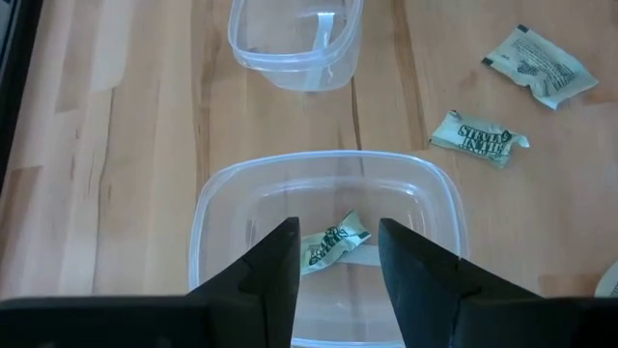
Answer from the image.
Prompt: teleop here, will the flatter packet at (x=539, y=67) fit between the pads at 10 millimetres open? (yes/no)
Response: No

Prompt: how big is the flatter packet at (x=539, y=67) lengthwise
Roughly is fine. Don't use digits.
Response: Fifty-three millimetres

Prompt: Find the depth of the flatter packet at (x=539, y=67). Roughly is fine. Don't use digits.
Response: One hundred eighty-eight millimetres

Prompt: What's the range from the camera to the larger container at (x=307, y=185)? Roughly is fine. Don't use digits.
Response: Two hundred sixteen millimetres

